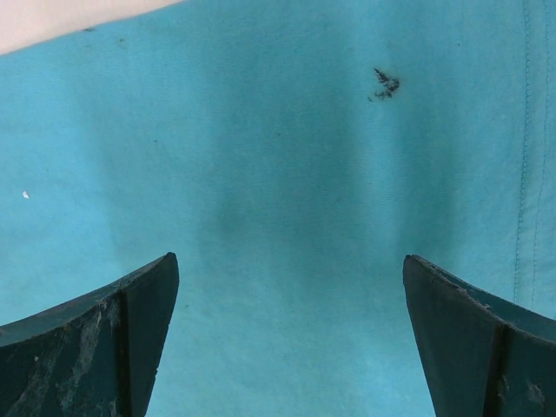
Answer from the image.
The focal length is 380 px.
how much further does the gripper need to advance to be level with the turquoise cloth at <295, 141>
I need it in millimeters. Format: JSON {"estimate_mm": 39}
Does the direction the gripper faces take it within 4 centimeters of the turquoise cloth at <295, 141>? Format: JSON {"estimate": true}
